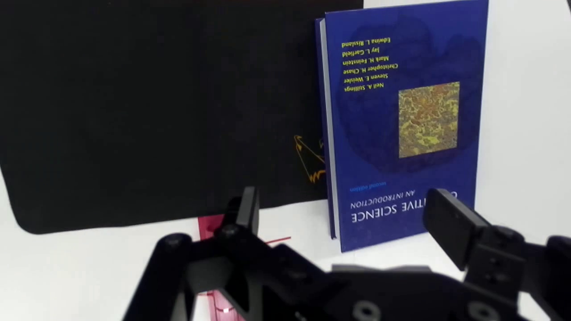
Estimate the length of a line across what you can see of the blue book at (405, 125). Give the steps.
True span ≈ 18.3 cm
Edge pixels: (323, 131), (479, 120)
Span in the image = sqrt((479 - 323)^2 + (131 - 120)^2) = 156 px
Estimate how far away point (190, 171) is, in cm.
33.2
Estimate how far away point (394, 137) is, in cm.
33.0
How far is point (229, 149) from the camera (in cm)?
33.4
